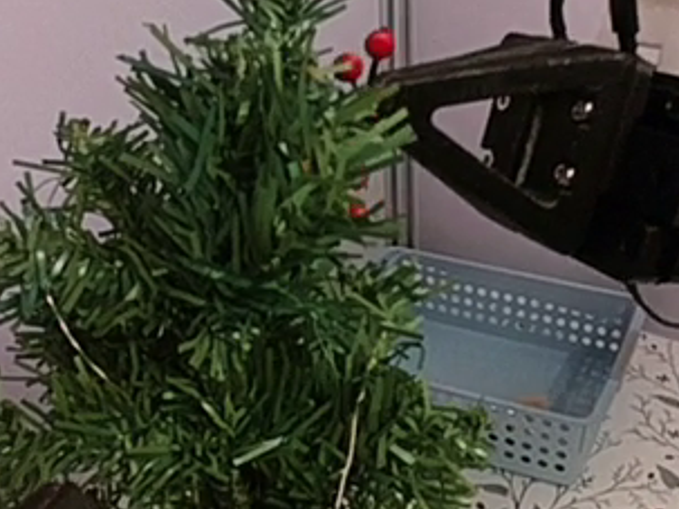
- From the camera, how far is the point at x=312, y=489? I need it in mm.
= 208
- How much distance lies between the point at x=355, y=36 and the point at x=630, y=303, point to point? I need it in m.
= 0.440
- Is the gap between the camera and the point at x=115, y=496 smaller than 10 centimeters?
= no
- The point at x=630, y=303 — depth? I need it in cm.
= 71.0
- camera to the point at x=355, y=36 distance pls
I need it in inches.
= 34.5
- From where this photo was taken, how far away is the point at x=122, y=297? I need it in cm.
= 18.1
